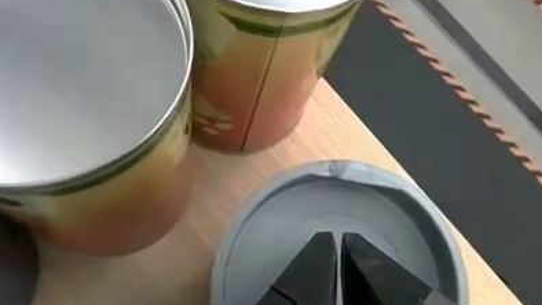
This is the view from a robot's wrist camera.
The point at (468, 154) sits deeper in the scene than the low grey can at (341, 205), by 125 centimetres.
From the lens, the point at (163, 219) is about 16 centimetres away.
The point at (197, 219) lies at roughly 19 centimetres from the camera.
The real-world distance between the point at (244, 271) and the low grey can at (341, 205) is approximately 3 centimetres.
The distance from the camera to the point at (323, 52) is 14 centimetres.
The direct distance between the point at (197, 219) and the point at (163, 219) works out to 3 centimetres.
